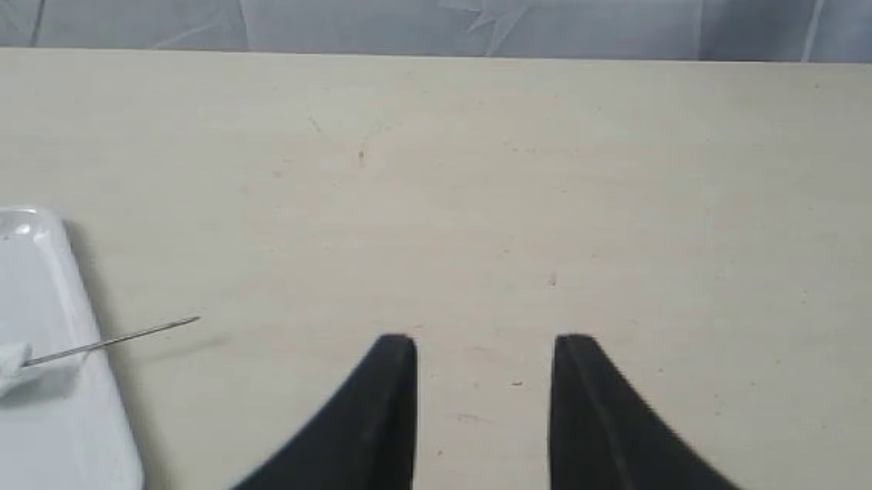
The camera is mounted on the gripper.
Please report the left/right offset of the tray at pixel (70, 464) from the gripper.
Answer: 0.171 metres to the left.
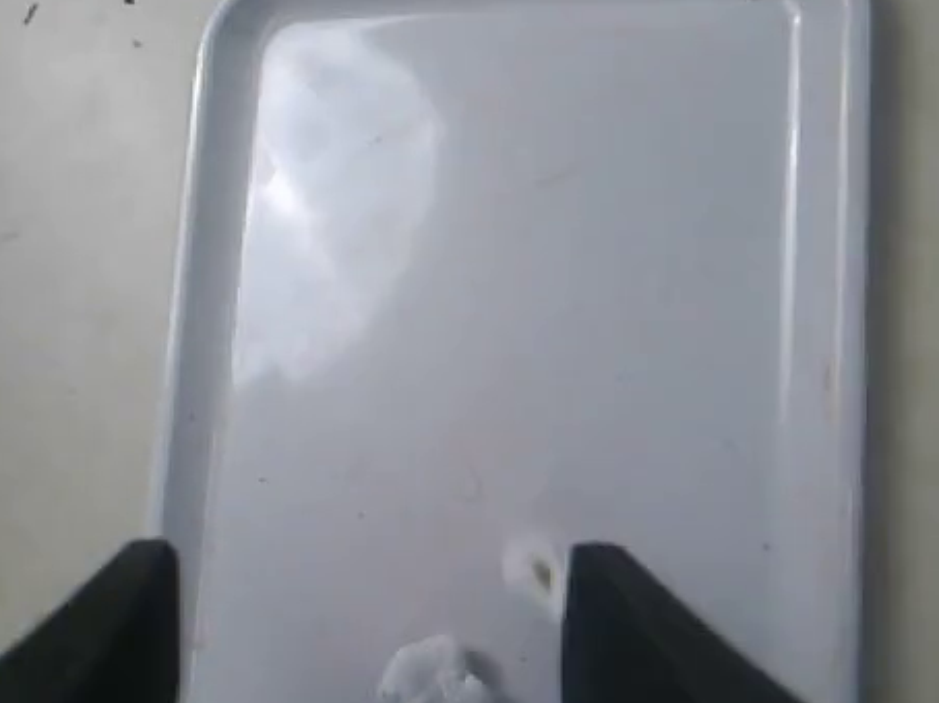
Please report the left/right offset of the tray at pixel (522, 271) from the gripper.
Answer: 0.043 metres to the right.
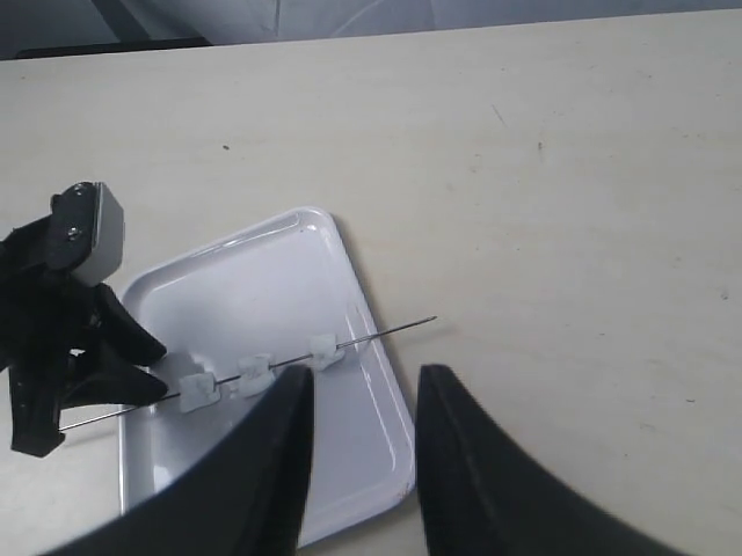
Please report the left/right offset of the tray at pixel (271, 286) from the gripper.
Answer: 0.076 metres to the left.
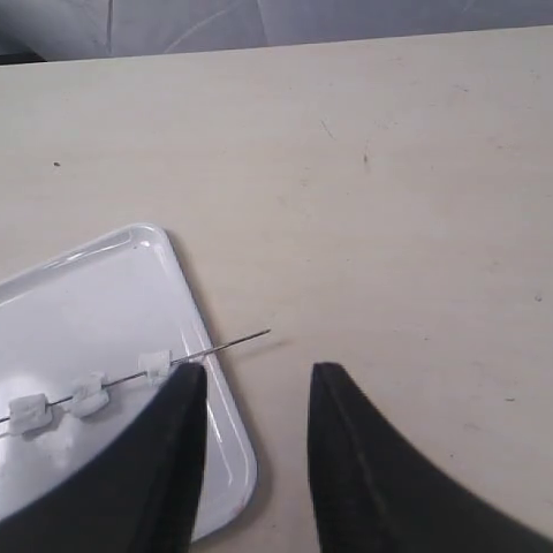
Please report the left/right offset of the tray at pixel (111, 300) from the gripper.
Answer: 0.119 metres to the left.
